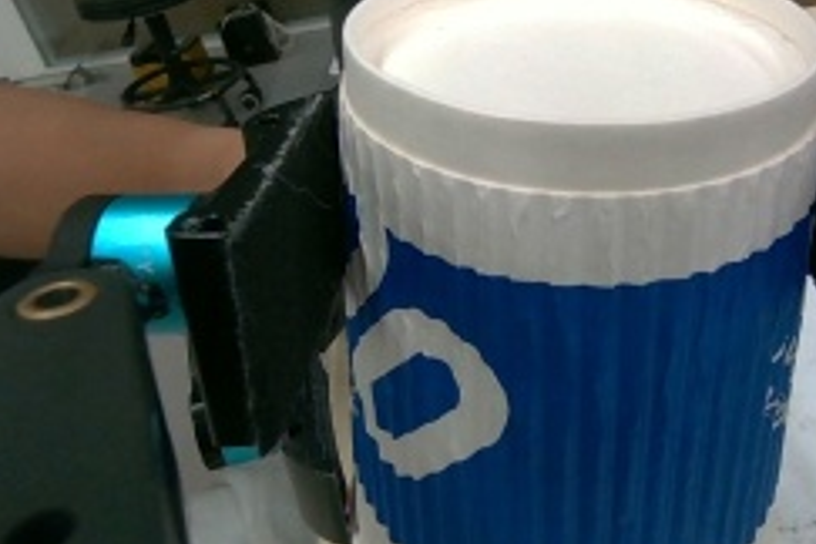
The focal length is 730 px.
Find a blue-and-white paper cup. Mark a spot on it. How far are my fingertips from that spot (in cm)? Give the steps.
Where the fingertips would meet: pixel (571, 239), depth: about 11.2 cm
Blue-and-white paper cup: pixel (585, 105), depth: about 7.8 cm
Forward = object depth - fingertip depth = 7.8 - 11.2 = -3.4 cm
Right of the fingertips: about -0.1 cm
Down from the fingertips: about -1.7 cm
Total distance = sqrt(forward^2 + right^2 + down^2) = sqrt((-3.4)^2 + (-0.1)^2 + (-1.7)^2) = 3.8 cm
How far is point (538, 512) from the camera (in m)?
0.088
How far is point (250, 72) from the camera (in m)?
2.268
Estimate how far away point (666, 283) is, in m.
0.077
